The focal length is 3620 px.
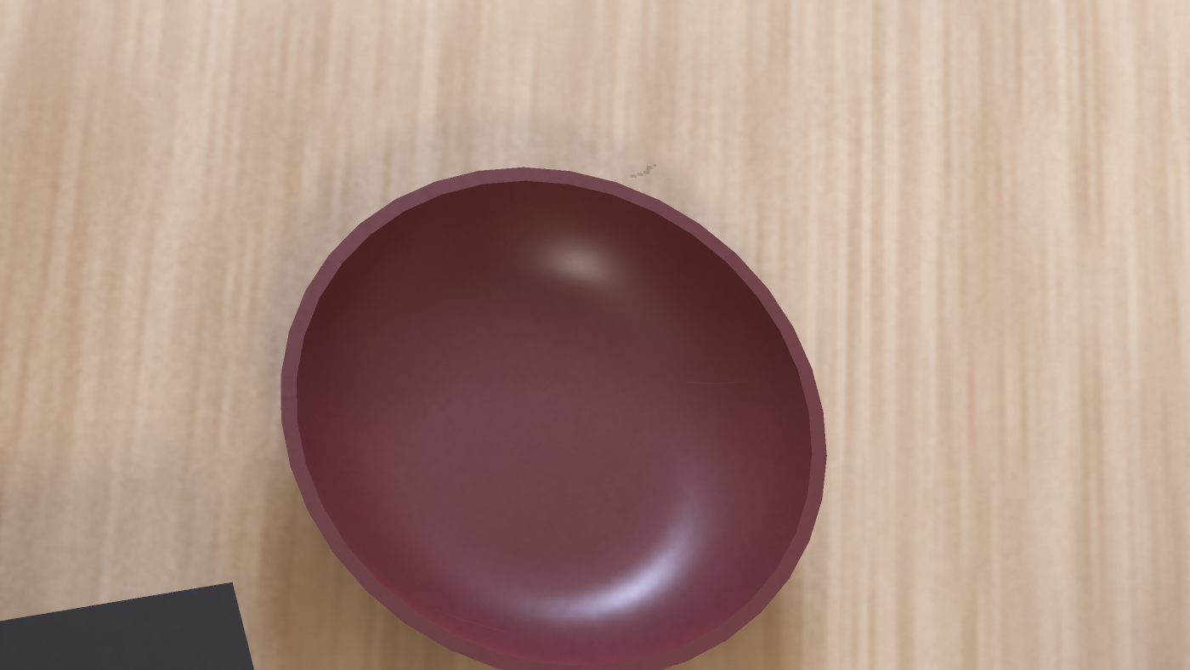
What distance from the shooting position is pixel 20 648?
0.617 metres

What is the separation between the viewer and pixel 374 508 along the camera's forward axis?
0.686 m

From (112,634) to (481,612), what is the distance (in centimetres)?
8.6

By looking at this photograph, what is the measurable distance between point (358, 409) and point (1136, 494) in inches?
6.42

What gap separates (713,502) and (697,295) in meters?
0.042

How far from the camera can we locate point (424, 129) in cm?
73.3

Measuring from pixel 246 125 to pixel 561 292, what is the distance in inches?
2.82

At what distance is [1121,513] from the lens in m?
0.735

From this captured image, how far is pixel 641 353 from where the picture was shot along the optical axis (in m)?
0.717

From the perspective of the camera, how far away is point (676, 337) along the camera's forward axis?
71.7 centimetres

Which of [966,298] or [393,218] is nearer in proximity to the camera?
[393,218]

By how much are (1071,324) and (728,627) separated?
0.394 feet

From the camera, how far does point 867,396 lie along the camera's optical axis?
2.402 feet

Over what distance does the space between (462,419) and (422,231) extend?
0.037m

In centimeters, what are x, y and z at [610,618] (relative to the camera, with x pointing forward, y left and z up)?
(68.8, -0.3, -5.4)

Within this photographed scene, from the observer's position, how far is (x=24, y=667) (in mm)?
615

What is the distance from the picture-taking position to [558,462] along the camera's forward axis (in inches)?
27.69

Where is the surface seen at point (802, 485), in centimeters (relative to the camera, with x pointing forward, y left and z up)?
(69.6, -4.0, -2.9)

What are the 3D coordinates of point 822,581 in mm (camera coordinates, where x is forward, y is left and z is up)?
(711, -45, -48)
